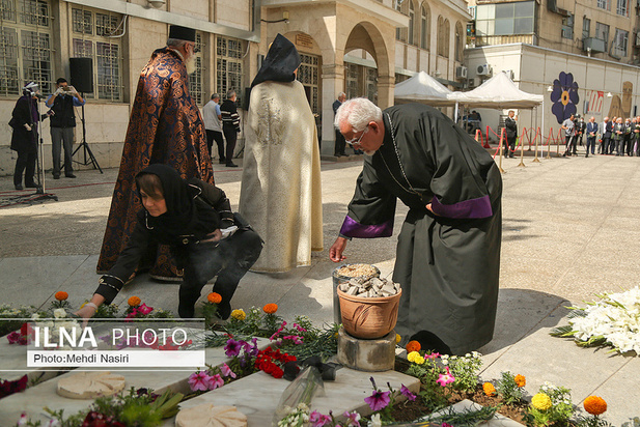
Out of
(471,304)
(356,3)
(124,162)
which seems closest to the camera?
(471,304)

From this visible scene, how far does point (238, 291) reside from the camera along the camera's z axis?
462 cm

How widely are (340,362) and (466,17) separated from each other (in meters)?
32.2

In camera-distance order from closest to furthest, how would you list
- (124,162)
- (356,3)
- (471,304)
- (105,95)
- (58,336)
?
(58,336), (471,304), (124,162), (105,95), (356,3)

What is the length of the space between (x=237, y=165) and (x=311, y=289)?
10.1 metres

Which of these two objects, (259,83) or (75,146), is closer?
(259,83)

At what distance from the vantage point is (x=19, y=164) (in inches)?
392

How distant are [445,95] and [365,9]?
13.7 ft

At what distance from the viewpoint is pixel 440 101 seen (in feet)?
67.2

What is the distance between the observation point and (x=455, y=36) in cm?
3244

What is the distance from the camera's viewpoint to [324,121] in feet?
57.7

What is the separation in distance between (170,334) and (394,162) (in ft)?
5.20

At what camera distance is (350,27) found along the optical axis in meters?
17.5

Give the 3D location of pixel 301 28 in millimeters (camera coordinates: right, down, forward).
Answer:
(-528, -5234, 17203)

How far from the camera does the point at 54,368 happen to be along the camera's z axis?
2869 millimetres

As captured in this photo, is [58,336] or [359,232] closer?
[58,336]

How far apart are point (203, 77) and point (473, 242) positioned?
521 inches

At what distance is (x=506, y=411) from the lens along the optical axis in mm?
2961

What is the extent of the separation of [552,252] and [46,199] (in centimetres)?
675

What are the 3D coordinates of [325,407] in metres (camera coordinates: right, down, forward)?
(0.02, 0.86, 2.69)

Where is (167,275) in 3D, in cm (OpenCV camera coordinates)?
(-115, 47, 460)

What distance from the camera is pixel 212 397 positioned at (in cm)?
276

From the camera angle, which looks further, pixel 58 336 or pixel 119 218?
pixel 119 218
